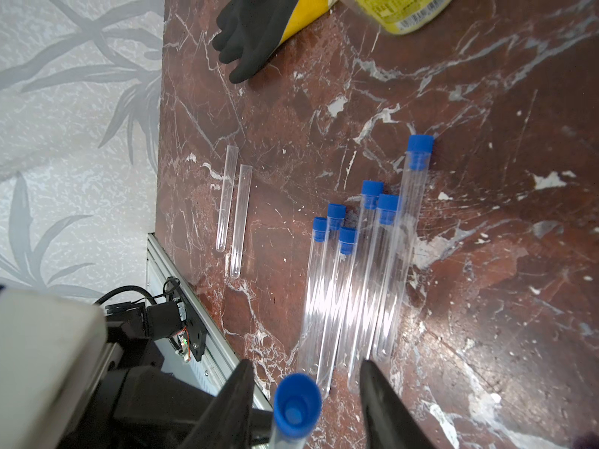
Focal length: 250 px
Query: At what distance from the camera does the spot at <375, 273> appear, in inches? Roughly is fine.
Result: roughly 8 in
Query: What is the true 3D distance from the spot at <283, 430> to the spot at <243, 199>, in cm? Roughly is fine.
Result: roughly 29 cm
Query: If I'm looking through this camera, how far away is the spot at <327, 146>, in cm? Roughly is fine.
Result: roughly 24 cm
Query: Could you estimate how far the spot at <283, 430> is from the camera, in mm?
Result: roughly 82 mm
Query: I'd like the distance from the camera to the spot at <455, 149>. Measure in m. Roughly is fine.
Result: roughly 0.16 m
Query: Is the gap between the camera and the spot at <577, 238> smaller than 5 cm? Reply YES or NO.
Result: NO
